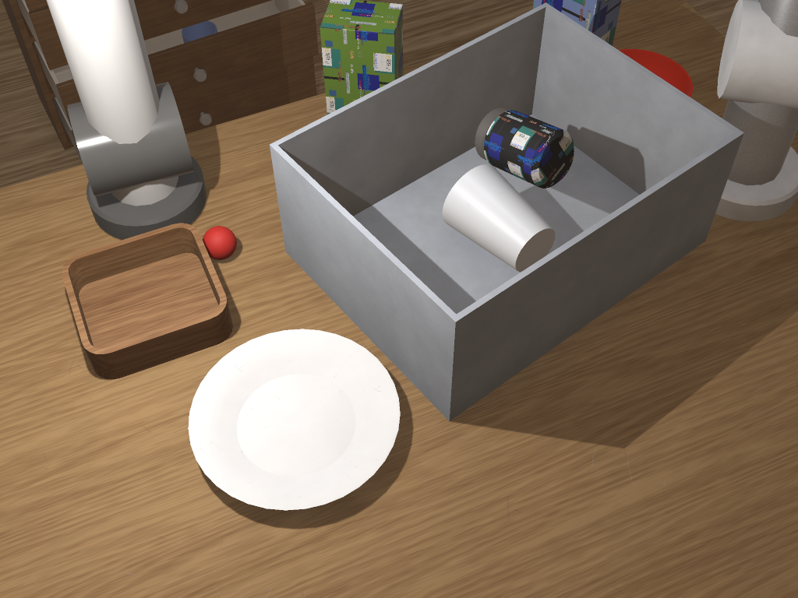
how about the box @ (360, 49), is it farther than 200 cm from the camera
No.
What's the straight distance from the surface at (566, 307) over to the cup @ (497, 218)?
Roughly 13.5 cm.
Not the pixel distance, the real one: how far is the tray @ (146, 300) from the box @ (360, 49)?
Roughly 39.9 cm.
How far away from the viewer does the surface at (527, 35) sit?
Roughly 117.6 cm.
the jar @ (524, 147) further from lens than the surface at (697, 95)
No.
Camera-to-cup @ (497, 218) range?
Roughly 107.7 cm.
Any idea how far the jar @ (524, 147) is from the surface at (597, 305)?
Roughly 19.1 cm.
Could you check if the surface at (597, 305) is closer to the camera than 70 cm?
No.
